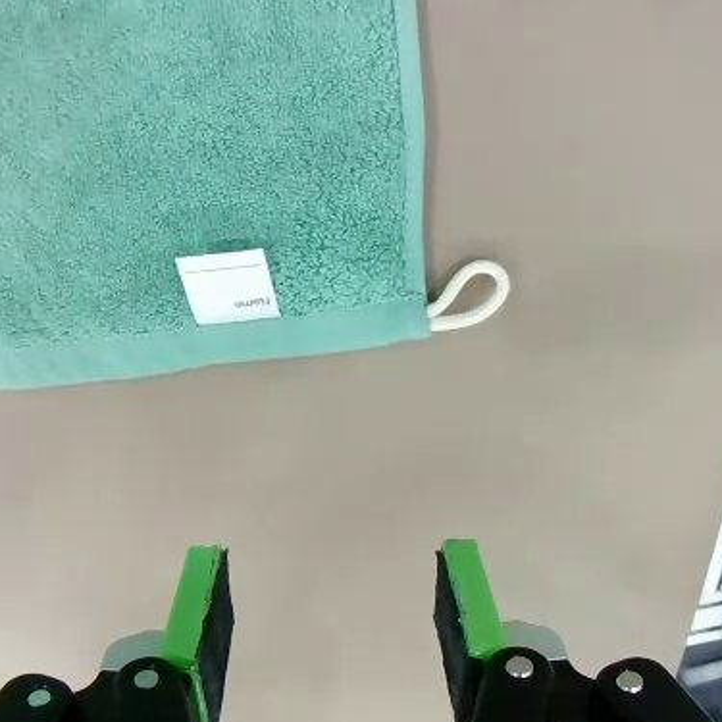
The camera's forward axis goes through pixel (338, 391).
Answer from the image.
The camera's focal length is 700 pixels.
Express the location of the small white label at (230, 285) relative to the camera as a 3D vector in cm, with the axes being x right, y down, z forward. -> [-3.7, -4.0, 24.6]
